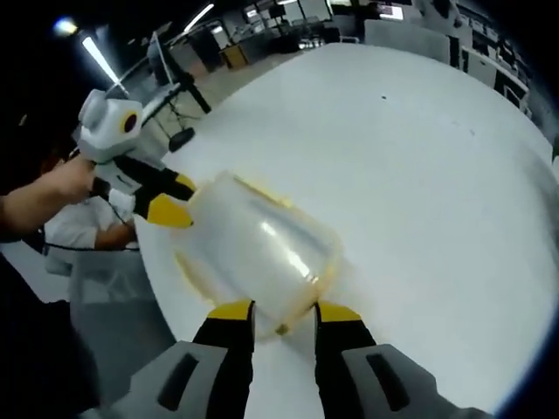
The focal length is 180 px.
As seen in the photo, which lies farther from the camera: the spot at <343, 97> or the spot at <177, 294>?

spot at <343, 97>

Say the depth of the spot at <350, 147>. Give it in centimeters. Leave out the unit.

26.4

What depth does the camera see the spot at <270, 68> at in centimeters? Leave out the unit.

268.2

